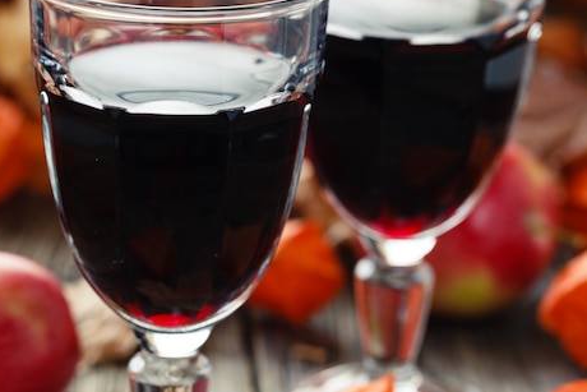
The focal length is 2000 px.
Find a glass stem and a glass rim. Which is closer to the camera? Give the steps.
Glass stem: pixel (392, 314), depth ≈ 60.6 cm
Glass rim: pixel (172, 10), depth ≈ 47.9 cm
Compare the depths: 47.9 < 60.6
Closer: glass rim
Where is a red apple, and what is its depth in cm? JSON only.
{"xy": [499, 240], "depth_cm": 65.0}
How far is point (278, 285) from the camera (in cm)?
64.1
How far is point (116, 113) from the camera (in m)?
0.49
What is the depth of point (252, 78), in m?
0.50
